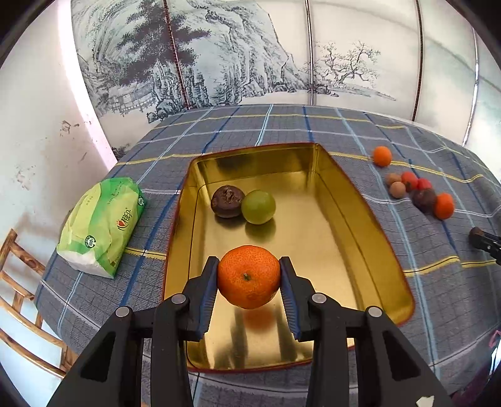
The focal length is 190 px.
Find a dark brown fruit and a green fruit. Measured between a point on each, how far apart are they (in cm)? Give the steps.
Dark brown fruit: pixel (227, 201), depth: about 21.5 cm
Green fruit: pixel (258, 207), depth: about 19.8 cm
Offset in the image plane: about 3.5 cm
Depth offset = 21.5 - 19.8 = 1.7 cm
Total distance = sqrt(offset in the image plane^2 + depth offset^2) = sqrt(3.5^2 + 1.7^2) = 3.9 cm
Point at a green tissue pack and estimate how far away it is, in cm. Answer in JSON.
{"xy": [102, 225], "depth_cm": 17.8}
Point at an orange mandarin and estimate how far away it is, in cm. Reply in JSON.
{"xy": [248, 276], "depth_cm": 9.9}
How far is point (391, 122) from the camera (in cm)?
42.9
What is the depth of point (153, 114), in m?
0.678
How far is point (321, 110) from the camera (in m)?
0.494
